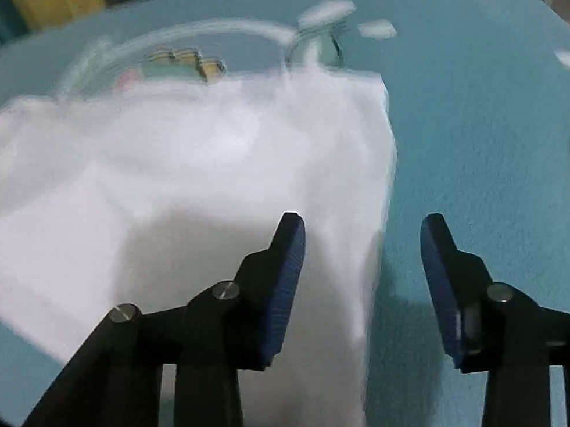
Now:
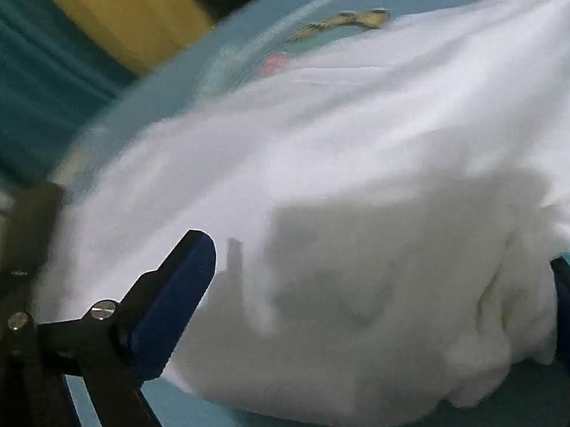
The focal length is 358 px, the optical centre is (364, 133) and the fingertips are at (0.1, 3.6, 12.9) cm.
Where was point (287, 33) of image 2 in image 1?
[150, 50]
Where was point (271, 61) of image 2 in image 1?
[128, 73]
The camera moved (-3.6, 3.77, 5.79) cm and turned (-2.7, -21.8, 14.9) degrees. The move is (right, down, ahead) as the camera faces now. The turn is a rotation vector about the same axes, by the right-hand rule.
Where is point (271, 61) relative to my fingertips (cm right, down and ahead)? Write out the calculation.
Match in image 1: (128, 73)
Lens distortion: too large to triangulate
Depth ≈ 31.6 cm
Right of the camera ≈ -8.5 cm
Down from the camera ≈ -6.6 cm
Offset = (right, down, depth) - fingertips = (-8.5, -6.6, 31.6) - (0.1, 3.6, 12.9) = (-8.6, -10.2, 18.7) cm
Would closing now pinch that exact spot? no
